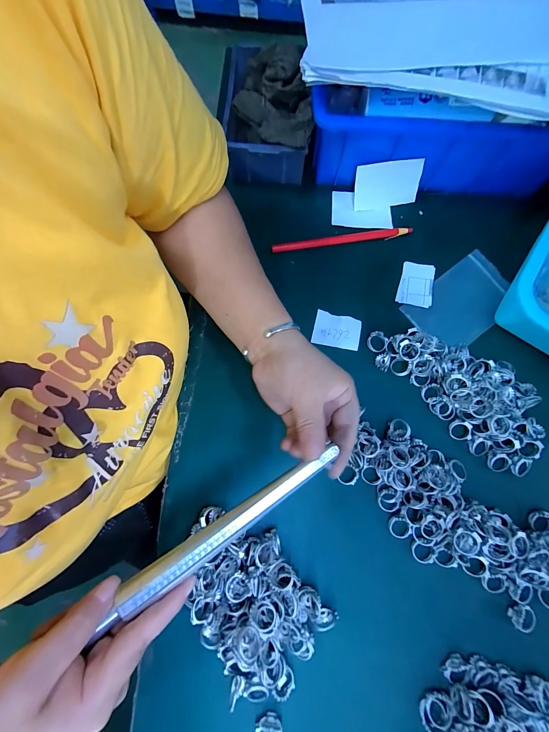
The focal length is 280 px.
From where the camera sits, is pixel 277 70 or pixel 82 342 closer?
pixel 82 342

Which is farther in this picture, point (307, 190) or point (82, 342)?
point (307, 190)

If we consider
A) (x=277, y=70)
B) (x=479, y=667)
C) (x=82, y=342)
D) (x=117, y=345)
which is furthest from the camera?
(x=277, y=70)

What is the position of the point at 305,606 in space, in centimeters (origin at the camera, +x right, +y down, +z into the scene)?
(2.9, 22.3, 26.2)

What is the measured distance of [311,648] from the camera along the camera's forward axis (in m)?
0.25

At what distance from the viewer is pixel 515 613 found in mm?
267

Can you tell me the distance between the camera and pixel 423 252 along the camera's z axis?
0.33 m

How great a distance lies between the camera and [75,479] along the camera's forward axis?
0.580 ft

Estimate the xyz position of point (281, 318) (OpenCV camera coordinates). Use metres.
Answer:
(0.006, -0.042, 0.247)

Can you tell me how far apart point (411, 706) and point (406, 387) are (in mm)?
293

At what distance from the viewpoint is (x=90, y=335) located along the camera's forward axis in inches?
5.67

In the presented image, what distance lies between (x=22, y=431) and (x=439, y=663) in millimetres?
392

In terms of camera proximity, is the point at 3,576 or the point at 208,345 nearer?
the point at 3,576

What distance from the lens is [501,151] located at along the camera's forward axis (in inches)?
11.56

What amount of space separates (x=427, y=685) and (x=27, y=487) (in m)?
0.37

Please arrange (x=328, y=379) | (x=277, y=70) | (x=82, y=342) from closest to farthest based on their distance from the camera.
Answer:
1. (x=82, y=342)
2. (x=328, y=379)
3. (x=277, y=70)

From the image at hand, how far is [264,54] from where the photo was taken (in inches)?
12.63

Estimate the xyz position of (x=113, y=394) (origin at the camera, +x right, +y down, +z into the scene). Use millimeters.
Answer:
(-101, 18, 177)

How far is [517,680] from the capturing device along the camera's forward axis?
255mm

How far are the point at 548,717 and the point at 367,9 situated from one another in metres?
0.69

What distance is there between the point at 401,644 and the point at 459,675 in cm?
5.2

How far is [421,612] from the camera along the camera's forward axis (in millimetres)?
274
